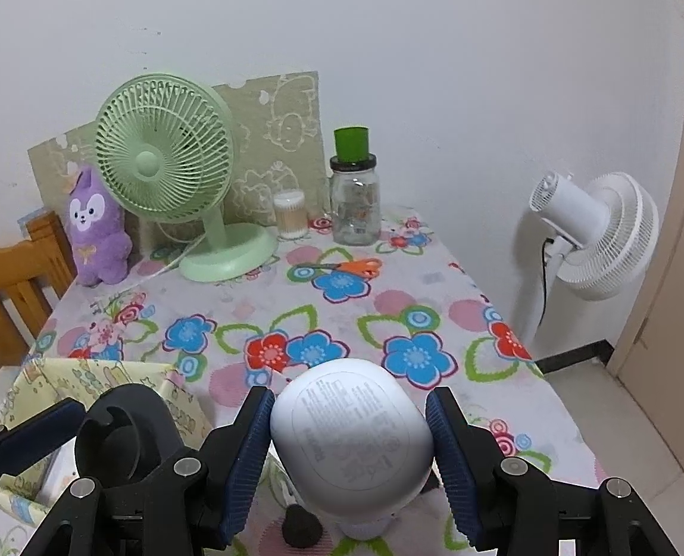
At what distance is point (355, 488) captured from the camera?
0.289 feet

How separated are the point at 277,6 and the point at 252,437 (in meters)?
0.65

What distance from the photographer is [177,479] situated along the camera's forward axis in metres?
0.07

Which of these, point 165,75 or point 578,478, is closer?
point 578,478

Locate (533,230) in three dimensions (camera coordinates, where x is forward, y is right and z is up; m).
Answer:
(0.822, 0.476, 0.124)

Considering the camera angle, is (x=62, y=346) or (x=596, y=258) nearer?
(x=62, y=346)

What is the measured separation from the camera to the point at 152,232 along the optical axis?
661mm

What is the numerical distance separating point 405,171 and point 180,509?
27.85 inches

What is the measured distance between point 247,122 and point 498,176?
528 mm

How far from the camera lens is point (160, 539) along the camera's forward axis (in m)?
0.05

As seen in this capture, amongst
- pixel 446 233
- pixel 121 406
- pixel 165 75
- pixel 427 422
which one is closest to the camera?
pixel 427 422

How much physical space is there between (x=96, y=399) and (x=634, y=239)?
32.71 inches

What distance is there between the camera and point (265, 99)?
582 mm

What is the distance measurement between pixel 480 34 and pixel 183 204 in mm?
612

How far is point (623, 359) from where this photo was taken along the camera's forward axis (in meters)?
1.07

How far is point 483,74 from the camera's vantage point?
60.4 cm

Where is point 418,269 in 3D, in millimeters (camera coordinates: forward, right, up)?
(528, 112, 12)

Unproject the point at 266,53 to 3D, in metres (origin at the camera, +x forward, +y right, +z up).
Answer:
(0.537, -0.130, 0.388)

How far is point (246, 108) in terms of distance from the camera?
1.917ft

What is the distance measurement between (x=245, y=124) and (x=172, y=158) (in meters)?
0.24

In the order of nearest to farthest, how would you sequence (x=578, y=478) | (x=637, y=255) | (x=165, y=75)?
(x=578, y=478), (x=165, y=75), (x=637, y=255)

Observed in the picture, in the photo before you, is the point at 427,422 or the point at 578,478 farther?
the point at 578,478

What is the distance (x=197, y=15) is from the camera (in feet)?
1.55
